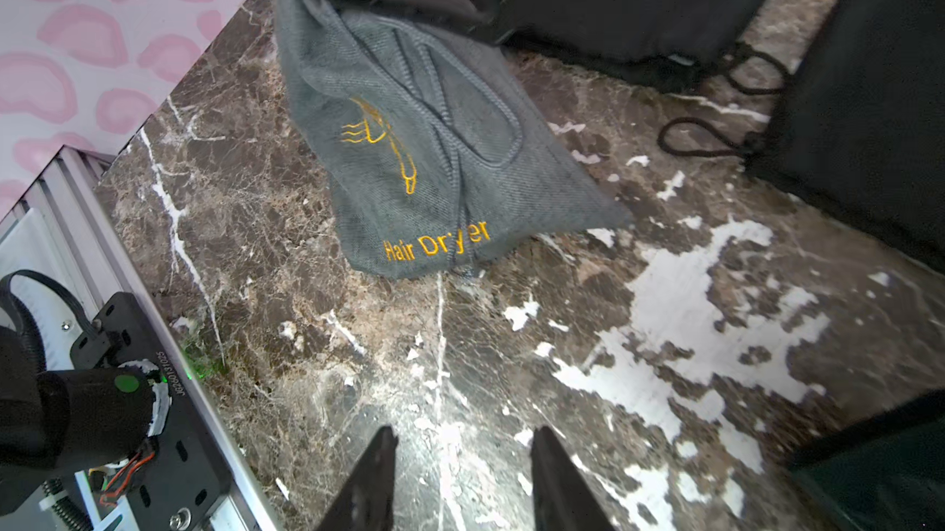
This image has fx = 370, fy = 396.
For the black pouch @ (873, 141) to come in line with the fixed gripper, does it have to move right?
Nope
Is it true that the grey pouch @ (452, 173) is within 50 millimeters of the gripper's pointing axis?
Yep
Which vertical image direction should the gripper follow to line up with the black pouch @ (873, 141)?
Up
